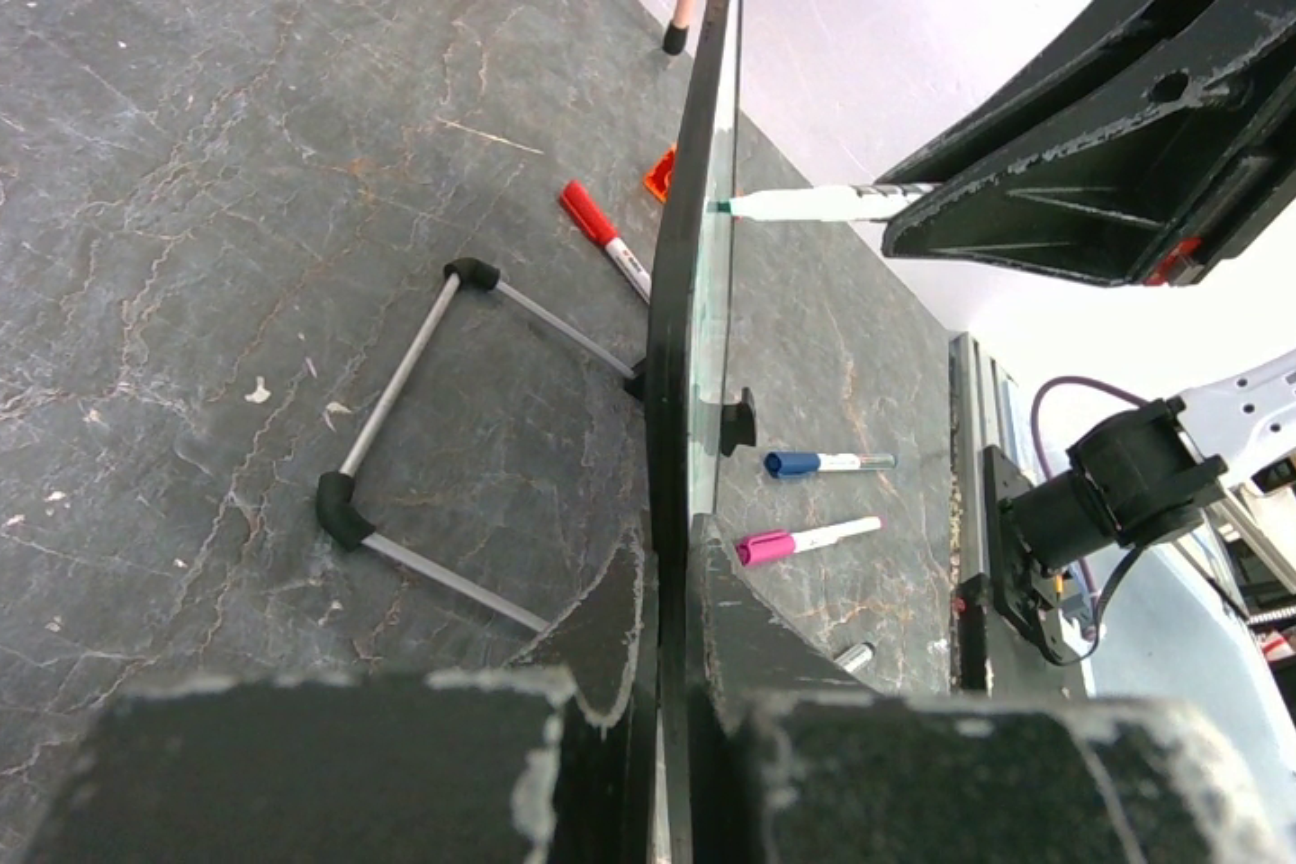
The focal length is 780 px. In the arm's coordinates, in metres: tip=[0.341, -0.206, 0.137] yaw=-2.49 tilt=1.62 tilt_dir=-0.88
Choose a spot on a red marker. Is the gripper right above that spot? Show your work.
Red marker: pixel (576, 198)
Going straight down, the gripper lands at: (410, 743)
Offset right in the picture: about 0.015 m
Offset up in the picture: about 0.302 m
Picture right, in the arm's axes = (cos(yaw), sin(yaw)) = (cos(-2.49), sin(-2.49)) = (-0.795, -0.606)
Picture up, in the arm's axes = (-sin(yaw), cos(yaw)) = (0.606, -0.795)
Move = offset right * picture right + offset up * picture up = 0.015 * (-0.795, -0.606) + 0.302 * (0.606, -0.795) = (0.171, -0.249) m
Goal = tip + move = (0.341, -0.206) + (0.171, -0.249) = (0.512, -0.455) m
Distance to move = sqrt(0.171^2 + (-0.249)^2) = 0.302 m
Lined up (within 0.02 m)? 0.302 >= 0.02, so no
